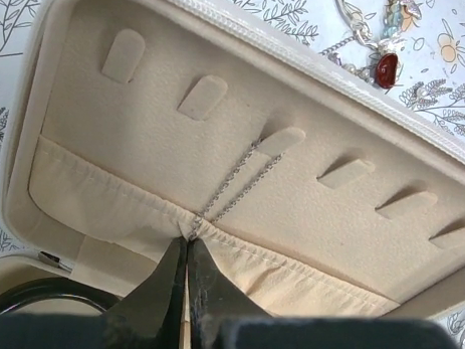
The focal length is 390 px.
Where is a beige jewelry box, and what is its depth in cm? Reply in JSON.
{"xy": [356, 210], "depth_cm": 12.3}
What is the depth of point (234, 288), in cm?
9.8
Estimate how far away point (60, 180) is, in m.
0.13
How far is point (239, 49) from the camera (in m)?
0.09
